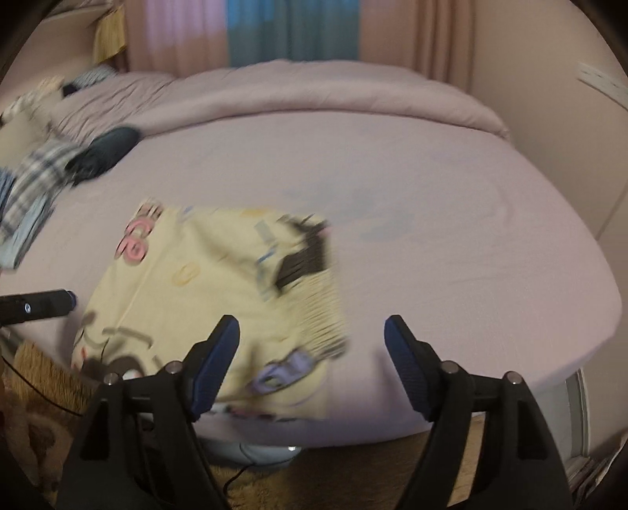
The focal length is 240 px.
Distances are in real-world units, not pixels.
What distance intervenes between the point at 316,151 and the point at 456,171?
0.796 feet

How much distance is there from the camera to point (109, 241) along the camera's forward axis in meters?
0.244

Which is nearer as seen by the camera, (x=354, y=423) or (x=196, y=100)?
(x=354, y=423)

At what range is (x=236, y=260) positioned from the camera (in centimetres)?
21.3

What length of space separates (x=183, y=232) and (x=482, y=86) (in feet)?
5.193

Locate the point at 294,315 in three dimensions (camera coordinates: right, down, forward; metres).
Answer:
(-0.014, 0.043, 0.175)

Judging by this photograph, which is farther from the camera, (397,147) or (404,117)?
(404,117)

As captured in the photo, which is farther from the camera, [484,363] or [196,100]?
[196,100]

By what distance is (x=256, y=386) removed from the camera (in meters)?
0.140

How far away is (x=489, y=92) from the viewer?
32.07 inches

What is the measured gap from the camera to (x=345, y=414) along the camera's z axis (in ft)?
0.434

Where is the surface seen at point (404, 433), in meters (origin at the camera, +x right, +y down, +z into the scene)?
(0.061, 0.119, 0.121)

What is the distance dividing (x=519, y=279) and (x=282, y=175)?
1.066ft

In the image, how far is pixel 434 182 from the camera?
0.308 meters

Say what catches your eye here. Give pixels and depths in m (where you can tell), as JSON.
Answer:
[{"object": "dark garment", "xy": [106, 151]}, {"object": "rolled pink duvet", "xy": [314, 90], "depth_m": 0.527}, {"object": "brown fuzzy rug", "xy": [353, 471]}, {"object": "elastic waistband", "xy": [314, 318], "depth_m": 0.172}]

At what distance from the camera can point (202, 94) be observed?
0.573m

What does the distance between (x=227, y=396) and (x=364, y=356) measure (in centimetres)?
9.8

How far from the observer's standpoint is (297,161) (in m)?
0.348
